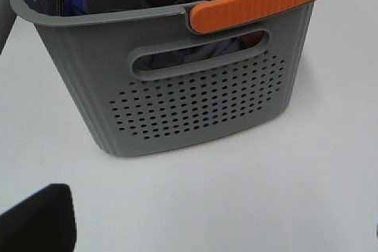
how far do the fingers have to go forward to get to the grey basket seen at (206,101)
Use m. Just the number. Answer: 0.252
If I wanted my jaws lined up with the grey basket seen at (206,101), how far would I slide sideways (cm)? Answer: left by 1.7
